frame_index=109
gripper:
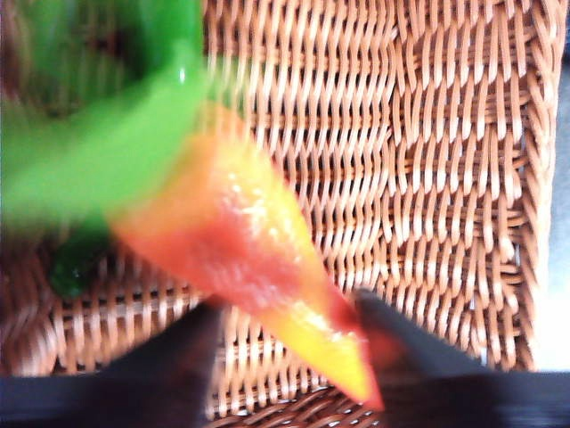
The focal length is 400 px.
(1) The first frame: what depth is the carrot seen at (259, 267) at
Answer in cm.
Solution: The carrot seen at (259, 267) lies at roughly 11.1 cm from the camera.
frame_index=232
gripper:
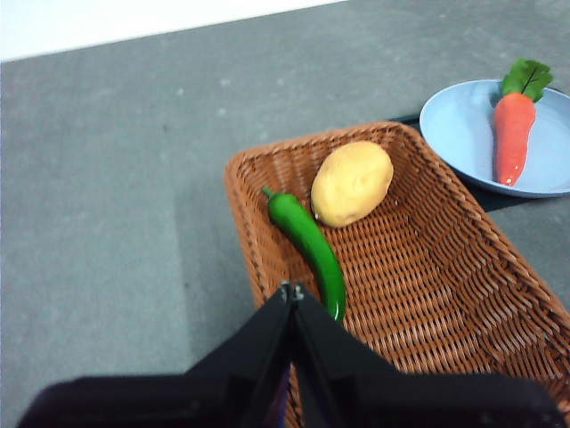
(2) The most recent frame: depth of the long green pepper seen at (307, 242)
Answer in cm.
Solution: The camera is separated from the long green pepper seen at (307, 242) by 34.2 cm.
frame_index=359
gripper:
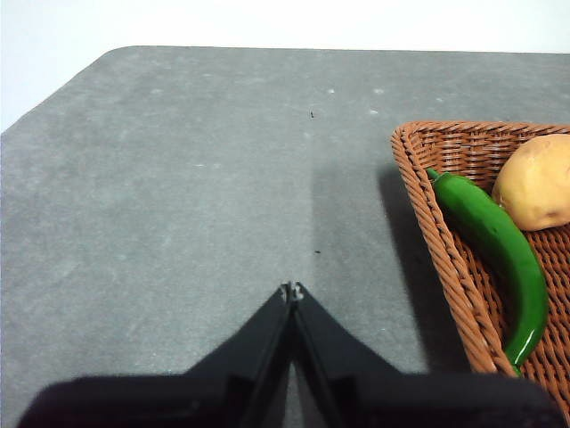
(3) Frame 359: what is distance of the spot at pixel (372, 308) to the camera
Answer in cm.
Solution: Looking through the camera, the spot at pixel (372, 308) is about 26.1 cm away.
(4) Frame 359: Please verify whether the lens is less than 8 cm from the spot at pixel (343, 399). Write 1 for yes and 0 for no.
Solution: 1
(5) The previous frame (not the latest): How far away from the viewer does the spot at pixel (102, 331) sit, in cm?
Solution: The depth of the spot at pixel (102, 331) is 34.3 cm.
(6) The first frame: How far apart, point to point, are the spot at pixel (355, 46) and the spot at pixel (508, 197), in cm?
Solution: The distance from the spot at pixel (355, 46) to the spot at pixel (508, 197) is 8.6 cm.
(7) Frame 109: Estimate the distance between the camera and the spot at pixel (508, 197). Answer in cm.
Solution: The spot at pixel (508, 197) lies at roughly 15.3 cm from the camera.
